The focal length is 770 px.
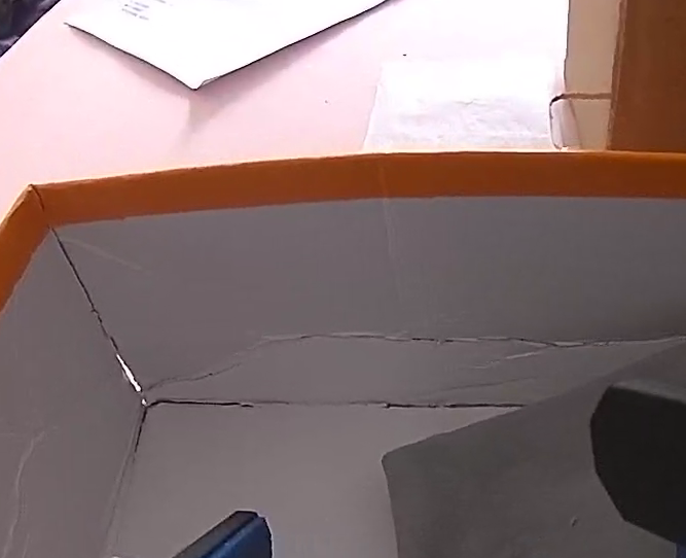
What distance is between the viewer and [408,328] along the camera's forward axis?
0.22m

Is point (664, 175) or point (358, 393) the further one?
point (358, 393)

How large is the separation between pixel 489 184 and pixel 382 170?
0.03 meters

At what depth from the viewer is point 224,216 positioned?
0.20 m

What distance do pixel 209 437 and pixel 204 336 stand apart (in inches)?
1.43

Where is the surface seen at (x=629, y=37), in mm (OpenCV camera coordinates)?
(79, -70, 197)

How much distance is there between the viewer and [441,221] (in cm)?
18.6

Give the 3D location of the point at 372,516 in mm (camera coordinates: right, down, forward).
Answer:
(8, 70, 218)

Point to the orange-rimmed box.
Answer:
(469, 170)

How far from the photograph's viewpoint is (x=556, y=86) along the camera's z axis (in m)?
0.37

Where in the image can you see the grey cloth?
(551, 535)

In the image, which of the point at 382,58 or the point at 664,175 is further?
the point at 382,58

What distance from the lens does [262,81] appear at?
41.5 cm

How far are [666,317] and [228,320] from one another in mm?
129

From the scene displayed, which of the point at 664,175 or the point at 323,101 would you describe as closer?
the point at 664,175

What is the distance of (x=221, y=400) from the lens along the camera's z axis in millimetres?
251

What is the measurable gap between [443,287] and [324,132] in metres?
0.18

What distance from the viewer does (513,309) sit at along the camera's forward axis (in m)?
0.21

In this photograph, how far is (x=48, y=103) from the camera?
0.45m
